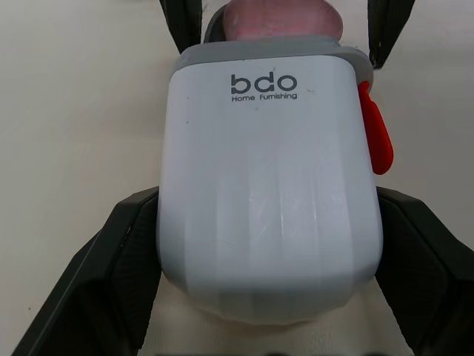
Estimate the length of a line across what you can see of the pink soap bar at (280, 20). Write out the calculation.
Physical size ≈ 4.5 cm
Edges: (224, 20), (341, 20)
Apparent size = 341 - 224 = 117 px
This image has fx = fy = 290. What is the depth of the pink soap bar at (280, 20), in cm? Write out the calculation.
Distance from the camera = focal length · physical size / apparent size = 290 · 4.5 / 117 = 11.2 cm
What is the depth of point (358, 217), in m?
0.069
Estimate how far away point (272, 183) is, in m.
0.072
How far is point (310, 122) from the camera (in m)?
0.078
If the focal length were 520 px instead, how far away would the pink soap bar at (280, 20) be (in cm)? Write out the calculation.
Distance from the camera = focal length · physical size / apparent size = 520 · 4.5 / 117 = 20.0 cm
